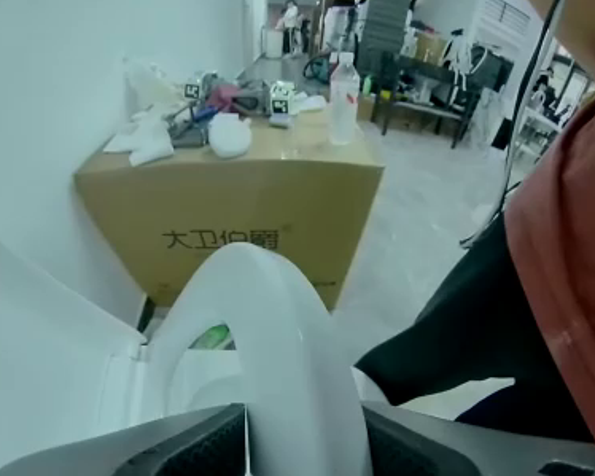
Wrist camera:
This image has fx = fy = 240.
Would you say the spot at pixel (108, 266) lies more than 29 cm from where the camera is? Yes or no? Yes
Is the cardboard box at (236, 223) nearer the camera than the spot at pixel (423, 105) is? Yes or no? Yes
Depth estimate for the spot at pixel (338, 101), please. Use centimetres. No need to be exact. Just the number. 56
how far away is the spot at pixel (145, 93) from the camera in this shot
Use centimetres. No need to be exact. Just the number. 77
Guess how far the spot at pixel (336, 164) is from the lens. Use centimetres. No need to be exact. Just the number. 54
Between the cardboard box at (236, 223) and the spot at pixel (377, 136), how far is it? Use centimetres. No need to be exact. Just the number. 216
